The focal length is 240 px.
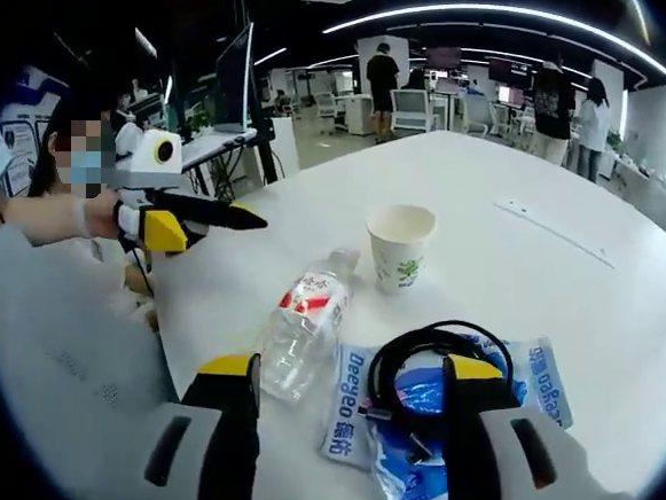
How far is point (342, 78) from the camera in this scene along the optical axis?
14.419ft

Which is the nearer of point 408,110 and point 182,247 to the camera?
point 182,247

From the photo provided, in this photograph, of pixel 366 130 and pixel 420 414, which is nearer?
pixel 420 414

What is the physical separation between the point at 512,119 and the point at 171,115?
344.6cm

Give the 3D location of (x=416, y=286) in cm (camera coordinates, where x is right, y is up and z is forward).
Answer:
(9.6, -4.2, 26.6)

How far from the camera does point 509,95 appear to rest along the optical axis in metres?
1.964

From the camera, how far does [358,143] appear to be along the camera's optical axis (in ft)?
10.946

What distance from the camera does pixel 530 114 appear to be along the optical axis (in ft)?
6.341

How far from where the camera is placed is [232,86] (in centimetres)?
42.3

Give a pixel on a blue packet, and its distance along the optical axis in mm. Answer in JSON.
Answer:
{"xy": [532, 391], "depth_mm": 129}

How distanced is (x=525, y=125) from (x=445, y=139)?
2.504 metres

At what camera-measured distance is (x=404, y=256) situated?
0.216 metres

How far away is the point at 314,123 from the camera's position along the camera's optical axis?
432.3cm

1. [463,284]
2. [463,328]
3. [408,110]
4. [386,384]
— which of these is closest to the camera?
[386,384]

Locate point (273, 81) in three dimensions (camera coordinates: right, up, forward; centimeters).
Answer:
(-136.2, 367.6, 428.4)

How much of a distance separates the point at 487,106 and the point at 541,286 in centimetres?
289.7

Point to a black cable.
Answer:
[429,362]

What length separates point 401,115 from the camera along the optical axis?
94.89 inches

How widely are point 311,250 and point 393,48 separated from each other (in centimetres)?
532.2
